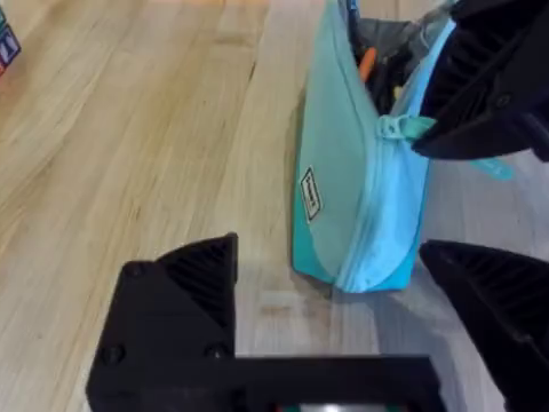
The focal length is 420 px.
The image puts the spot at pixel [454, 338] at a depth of 10.6in.
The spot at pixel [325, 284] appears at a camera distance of 11.1in.
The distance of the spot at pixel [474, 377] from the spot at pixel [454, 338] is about 0.9in.
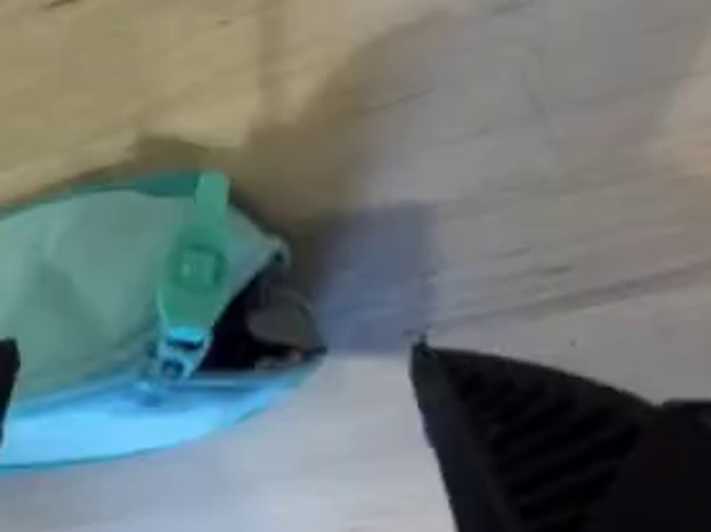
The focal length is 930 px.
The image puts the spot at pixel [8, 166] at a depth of 12.0in.
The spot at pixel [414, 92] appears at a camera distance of 11.1in.
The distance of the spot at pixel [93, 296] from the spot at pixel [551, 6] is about 5.9in.
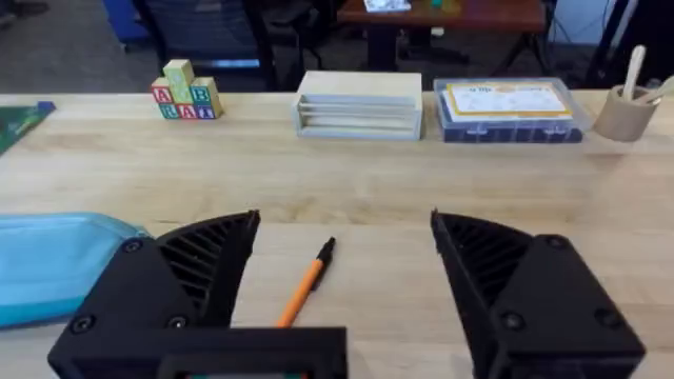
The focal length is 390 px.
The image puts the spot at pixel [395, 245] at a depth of 16.3in.
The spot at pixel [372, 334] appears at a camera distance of 13.4in.
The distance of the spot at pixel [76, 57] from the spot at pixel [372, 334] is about 145.7in.
